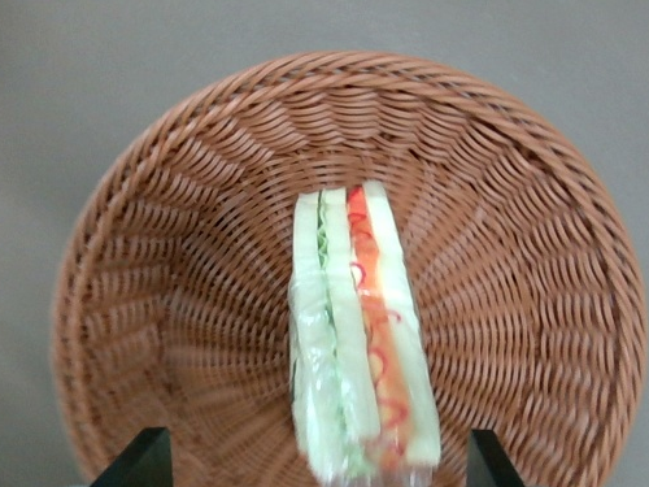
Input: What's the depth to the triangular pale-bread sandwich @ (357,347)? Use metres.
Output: 0.200 metres
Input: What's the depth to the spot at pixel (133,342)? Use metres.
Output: 0.278 metres
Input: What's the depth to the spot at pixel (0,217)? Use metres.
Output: 0.303 metres
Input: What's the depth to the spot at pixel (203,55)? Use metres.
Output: 0.290 metres
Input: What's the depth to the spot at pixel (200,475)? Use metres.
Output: 0.283 metres
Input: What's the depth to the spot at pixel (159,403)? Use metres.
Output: 0.284 metres
